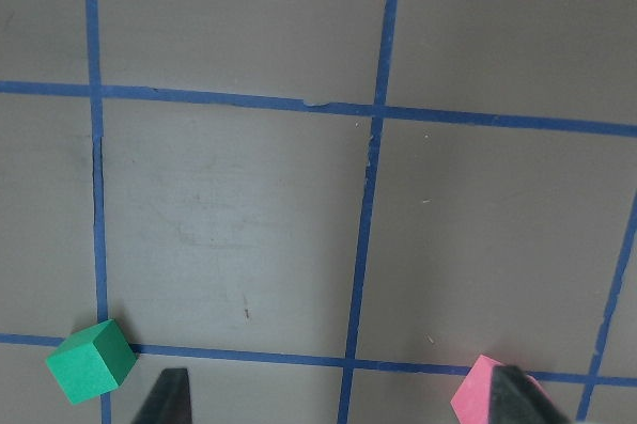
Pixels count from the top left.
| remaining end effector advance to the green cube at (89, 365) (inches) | 10.0 |
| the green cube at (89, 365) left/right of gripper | left |
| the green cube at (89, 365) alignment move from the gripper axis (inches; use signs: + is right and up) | (-8.0, -4.5) |
